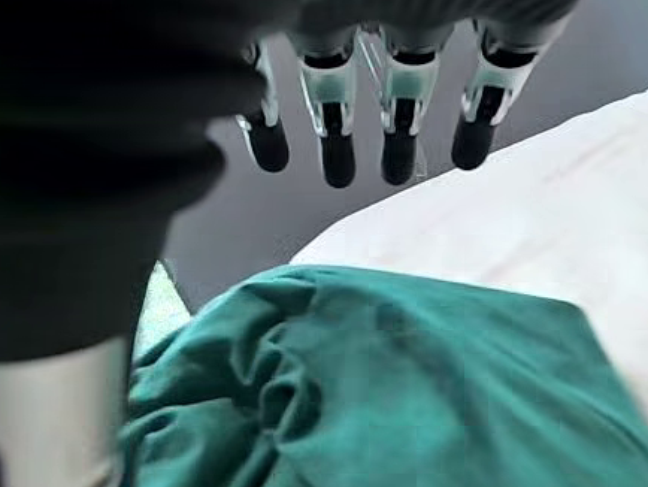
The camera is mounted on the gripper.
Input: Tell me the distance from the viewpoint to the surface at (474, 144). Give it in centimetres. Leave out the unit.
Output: 15.6
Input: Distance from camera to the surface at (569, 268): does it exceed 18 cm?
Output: yep
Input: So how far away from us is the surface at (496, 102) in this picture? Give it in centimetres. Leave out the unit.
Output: 14.2
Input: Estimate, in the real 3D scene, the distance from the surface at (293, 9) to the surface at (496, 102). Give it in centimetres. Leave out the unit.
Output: 9.9
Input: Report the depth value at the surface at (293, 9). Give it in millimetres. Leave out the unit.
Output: 62
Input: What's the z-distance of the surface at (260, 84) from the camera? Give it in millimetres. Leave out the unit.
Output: 67
